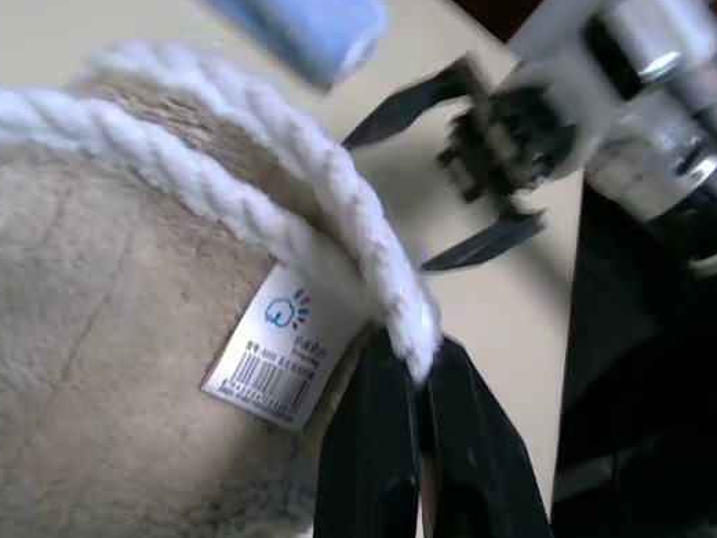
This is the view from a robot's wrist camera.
> How far does the point at [257, 341] sit from the point at [389, 429]?
[A] 2.7 cm
[B] 5.4 cm
[C] 3.8 cm
[D] 7.6 cm
[D]
> is the point at [257, 341] nearer to camera compared to the point at [75, 61]
[A] No
[B] Yes
[B]
> Is the point at [389, 429] farther from the camera than the point at [83, 218]?
[A] No
[B] Yes
[A]
